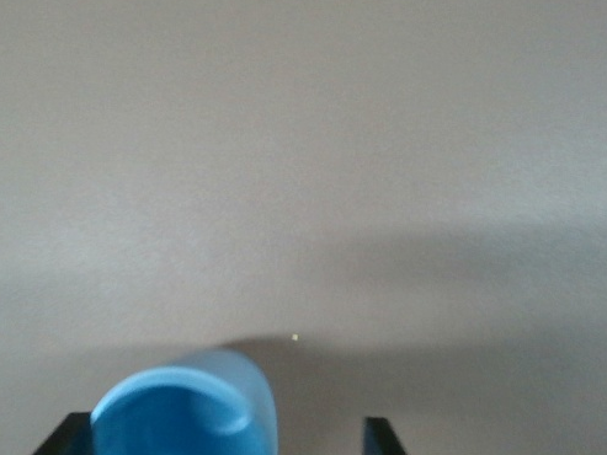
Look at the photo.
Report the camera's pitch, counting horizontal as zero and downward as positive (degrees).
approx. 87°
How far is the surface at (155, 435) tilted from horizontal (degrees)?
approx. 78°
